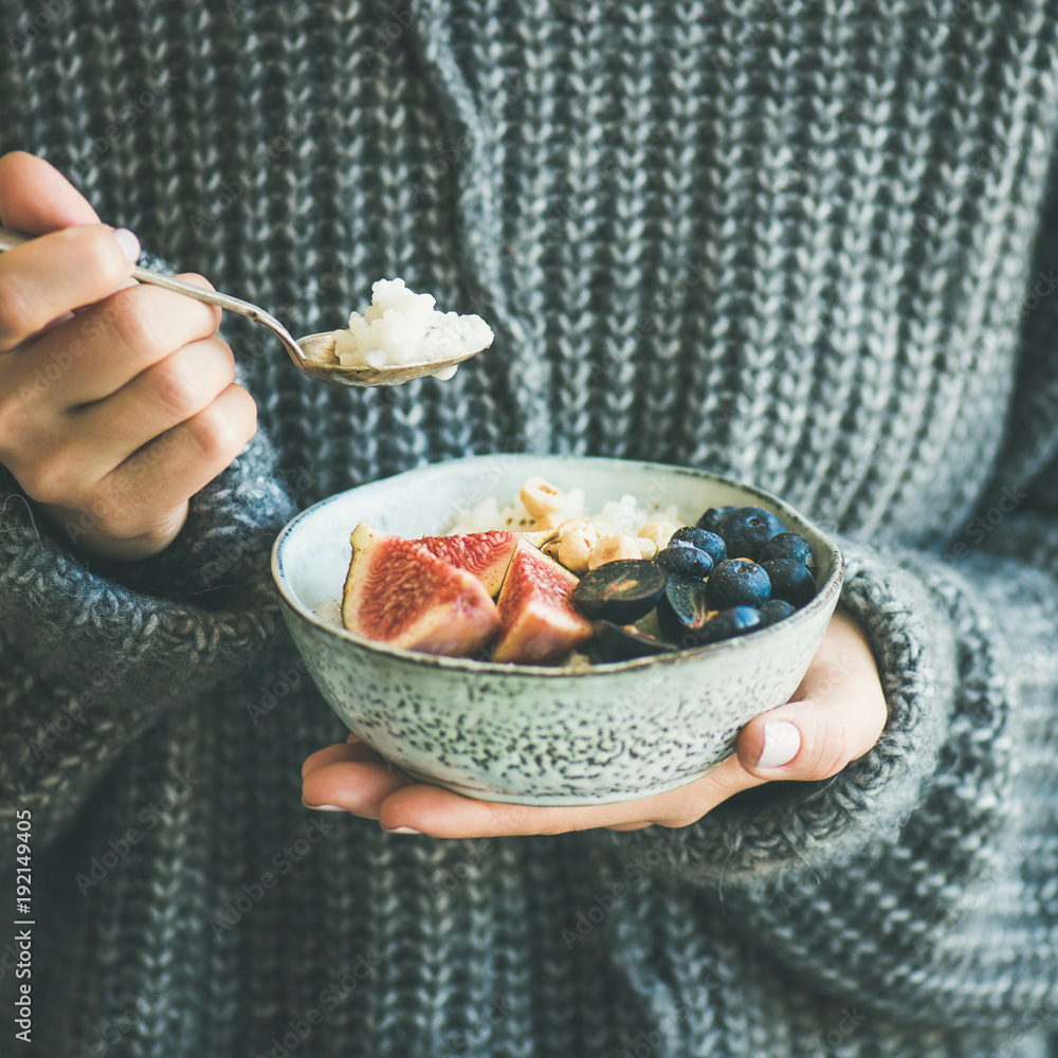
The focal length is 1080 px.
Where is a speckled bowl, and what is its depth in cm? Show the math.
Position in the image: (539, 700)
Endpoints: (285, 616), (797, 683)
Size in pixels = sqrt((797 - 285)**2 + (683 - 616)**2) = 516 px
Real size ~ 13.6 cm
Distance from the camera = focal length * real size / size in pixels = 1080 * 13.6 / 516 = 28.5 cm
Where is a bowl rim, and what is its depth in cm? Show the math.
Position in the image: (562, 672)
Endpoints: (274, 583), (841, 575)
Size in pixels = sqrt((841 - 274)**2 + (583 - 575)**2) = 567 px
Real size ~ 14.4 cm
Distance from the camera = focal length * real size / size in pixels = 1080 * 14.4 / 567 = 27.4 cm
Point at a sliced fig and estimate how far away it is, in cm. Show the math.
Position in the image: (414, 598)
Endpoints: (349, 565), (492, 636)
Size in pixels = sqrt((492 - 349)**2 + (636 - 565)**2) = 160 px
Real size ~ 4.5 cm
Distance from the camera = focal length * real size / size in pixels = 1080 * 4.5 / 160 = 30.4 cm
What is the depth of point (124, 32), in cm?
40.7
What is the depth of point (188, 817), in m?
0.447
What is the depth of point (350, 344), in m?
0.346
